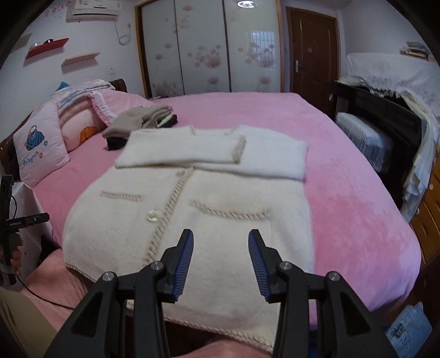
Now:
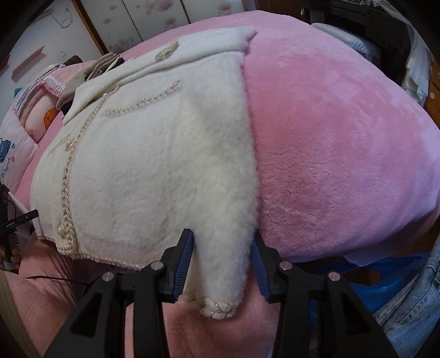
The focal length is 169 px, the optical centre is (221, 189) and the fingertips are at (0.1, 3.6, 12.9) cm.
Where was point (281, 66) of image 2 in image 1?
[329, 211]
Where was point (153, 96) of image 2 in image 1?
[245, 212]
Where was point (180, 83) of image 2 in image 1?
[270, 212]
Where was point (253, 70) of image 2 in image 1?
[313, 212]
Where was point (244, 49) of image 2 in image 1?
[304, 177]
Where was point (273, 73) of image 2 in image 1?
[325, 217]
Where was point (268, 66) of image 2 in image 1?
[322, 209]
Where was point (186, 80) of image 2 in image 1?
[273, 210]
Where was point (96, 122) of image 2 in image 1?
[185, 208]
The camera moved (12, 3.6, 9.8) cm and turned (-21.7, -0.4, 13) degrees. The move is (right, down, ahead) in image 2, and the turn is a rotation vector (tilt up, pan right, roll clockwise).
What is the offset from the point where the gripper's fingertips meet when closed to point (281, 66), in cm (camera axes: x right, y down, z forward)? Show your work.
Match in image 1: (329, 211)
Lens distortion: too large to triangulate
Depth ≈ 14.1 cm
Right of the camera ≈ 6.7 cm
Down from the camera ≈ -13.6 cm
From the fingertips = (right, down, depth) − fingertips = (6.7, -13.6, 14.1) − (0.1, 3.6, 12.9) = (6.6, -17.2, 1.2) cm
Is that point where the fingertips would close? no
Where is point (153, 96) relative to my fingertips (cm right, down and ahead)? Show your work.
Match in image 1: (245, 212)
Lens distortion: too large to triangulate
Depth ≈ 16.5 cm
Right of the camera ≈ -8.0 cm
Down from the camera ≈ -11.0 cm
From the fingertips = (right, down, depth) − fingertips = (-8.0, -11.0, 16.5) − (0.1, 3.6, 12.9) = (-8.1, -14.6, 3.6) cm
Is that point where the fingertips would close? no
